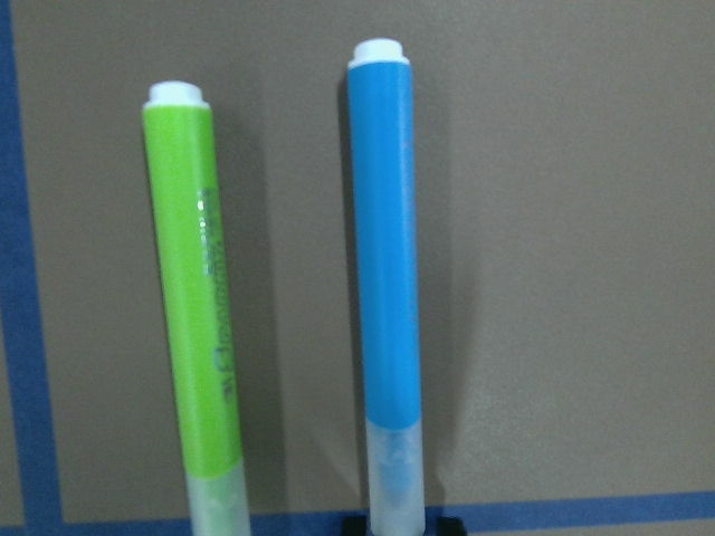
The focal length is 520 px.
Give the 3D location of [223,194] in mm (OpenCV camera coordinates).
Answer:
(-35, -19, 136)

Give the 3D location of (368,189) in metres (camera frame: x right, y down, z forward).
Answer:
(0.003, -0.019, 0.128)

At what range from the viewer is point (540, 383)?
15.5cm

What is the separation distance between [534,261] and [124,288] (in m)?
0.11

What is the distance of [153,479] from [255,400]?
0.121 feet

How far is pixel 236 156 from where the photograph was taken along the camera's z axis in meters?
0.14

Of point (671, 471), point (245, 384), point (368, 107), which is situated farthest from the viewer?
point (671, 471)

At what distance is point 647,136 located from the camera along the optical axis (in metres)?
0.15

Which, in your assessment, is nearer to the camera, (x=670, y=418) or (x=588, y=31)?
(x=588, y=31)

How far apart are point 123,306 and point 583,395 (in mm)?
136

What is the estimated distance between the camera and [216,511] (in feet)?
0.44

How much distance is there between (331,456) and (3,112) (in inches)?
4.95

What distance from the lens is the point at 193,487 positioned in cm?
13.4

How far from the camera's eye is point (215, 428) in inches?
5.19

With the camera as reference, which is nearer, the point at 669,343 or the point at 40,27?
the point at 40,27

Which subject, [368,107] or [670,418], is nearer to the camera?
[368,107]

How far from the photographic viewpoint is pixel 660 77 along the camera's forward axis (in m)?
0.14

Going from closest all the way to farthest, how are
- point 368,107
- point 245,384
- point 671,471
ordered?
point 368,107 < point 245,384 < point 671,471

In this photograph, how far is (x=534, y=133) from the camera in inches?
5.61

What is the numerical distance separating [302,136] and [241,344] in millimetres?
59

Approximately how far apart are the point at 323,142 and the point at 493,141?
47 millimetres

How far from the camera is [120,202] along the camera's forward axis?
13.3cm

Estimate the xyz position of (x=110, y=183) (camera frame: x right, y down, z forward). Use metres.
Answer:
(-0.064, -0.021, 0.132)
